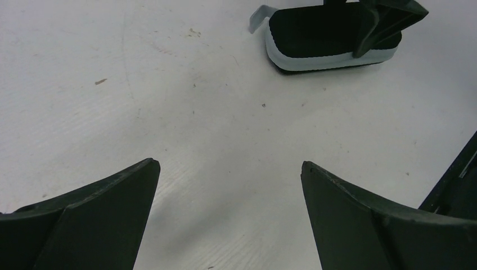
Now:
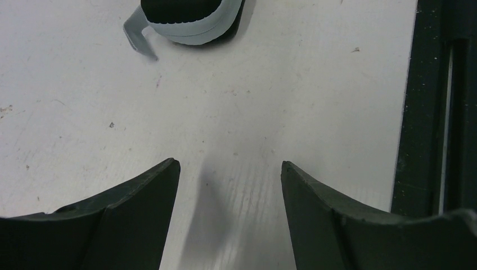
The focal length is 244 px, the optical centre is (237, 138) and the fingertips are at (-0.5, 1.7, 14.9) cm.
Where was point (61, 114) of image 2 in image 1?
[233, 69]
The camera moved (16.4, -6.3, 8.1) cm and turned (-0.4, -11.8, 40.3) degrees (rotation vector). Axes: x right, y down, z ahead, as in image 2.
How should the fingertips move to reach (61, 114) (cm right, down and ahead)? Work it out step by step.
Same point in image 1: (233, 69)
Lens distortion: small
Without the rotation = (233, 69) rotated by (0.4, 11.8, -40.3) degrees = (235, 69)
Parallax in x = 235 - 61 = 174 px
Pixels from centre = 235 - 237 = -2 px
Depth = (focal length * move right - pixels from centre * move ahead) / parallax = (244 * 16.4 - (-2) * 8.1) / 174 = (4001.6 - (-16.2)) / 174 = 4017.8 / 174 = 23.1 cm
Right of the camera ≈ -16.9 cm
Down from the camera ≈ -2.3 cm
Offset = (right, down, depth) - fingertips = (-16.9, -2.3, 23.1) - (-0.5, 1.7, 14.9) = (-16.4, -4.0, 8.2) cm
Between the fingers? no
